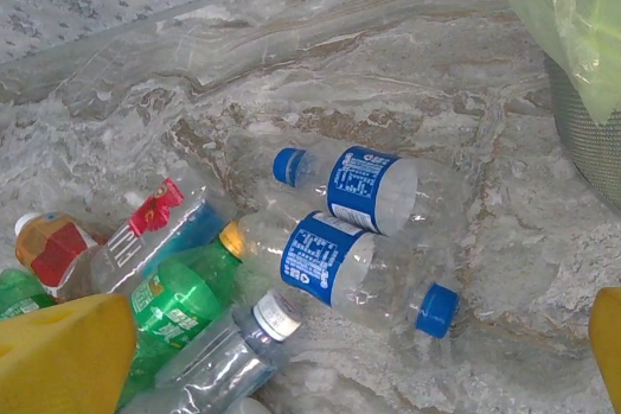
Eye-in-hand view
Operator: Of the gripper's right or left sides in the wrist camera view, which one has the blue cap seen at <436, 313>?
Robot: right
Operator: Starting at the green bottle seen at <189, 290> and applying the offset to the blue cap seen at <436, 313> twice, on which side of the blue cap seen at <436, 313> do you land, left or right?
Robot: right
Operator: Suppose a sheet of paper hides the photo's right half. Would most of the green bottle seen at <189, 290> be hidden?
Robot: no
